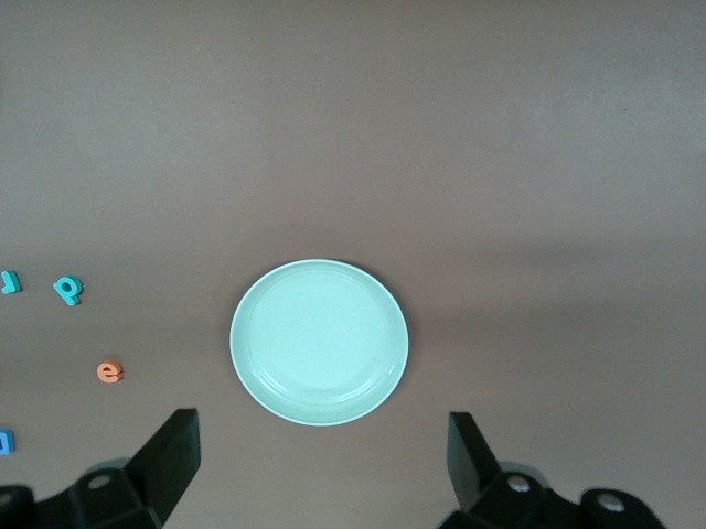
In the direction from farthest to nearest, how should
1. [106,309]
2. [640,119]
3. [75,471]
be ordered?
[75,471] → [106,309] → [640,119]

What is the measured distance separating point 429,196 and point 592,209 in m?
0.177

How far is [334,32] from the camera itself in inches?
16.79

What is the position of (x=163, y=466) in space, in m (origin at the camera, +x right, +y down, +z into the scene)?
(-0.055, 0.057, 0.121)

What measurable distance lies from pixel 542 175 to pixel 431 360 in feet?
0.784

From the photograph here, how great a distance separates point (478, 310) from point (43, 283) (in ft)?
1.648

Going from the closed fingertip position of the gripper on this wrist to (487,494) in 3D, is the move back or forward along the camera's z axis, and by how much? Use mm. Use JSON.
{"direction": "back", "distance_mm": 61}

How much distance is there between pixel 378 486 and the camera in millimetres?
539

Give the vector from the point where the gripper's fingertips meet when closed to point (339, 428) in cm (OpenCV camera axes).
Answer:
(-0.9, 13.9, 35.8)

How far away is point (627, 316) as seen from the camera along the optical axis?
48.2 cm

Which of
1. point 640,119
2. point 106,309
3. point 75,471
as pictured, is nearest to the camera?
point 640,119

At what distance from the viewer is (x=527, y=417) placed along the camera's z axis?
20.15 inches

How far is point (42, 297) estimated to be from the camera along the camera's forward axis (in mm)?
494

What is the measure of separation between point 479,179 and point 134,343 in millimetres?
439

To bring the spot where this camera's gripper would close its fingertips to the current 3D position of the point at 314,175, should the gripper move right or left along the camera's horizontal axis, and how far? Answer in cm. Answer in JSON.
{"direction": "left", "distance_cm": 3.3}

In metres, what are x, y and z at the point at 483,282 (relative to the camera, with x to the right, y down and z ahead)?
(0.143, 0.018, 0.478)

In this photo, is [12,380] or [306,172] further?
[12,380]

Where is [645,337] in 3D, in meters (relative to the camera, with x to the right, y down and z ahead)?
(0.334, 0.083, 0.487)

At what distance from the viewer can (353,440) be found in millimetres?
525

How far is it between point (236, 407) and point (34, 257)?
0.290 meters

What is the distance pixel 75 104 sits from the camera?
0.446 meters

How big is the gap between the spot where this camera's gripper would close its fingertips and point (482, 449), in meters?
0.064

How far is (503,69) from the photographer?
1.412 ft

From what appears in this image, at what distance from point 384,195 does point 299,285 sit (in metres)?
0.137

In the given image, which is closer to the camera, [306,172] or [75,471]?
[306,172]

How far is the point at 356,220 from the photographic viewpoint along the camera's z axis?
46.7cm

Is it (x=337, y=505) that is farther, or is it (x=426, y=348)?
(x=337, y=505)
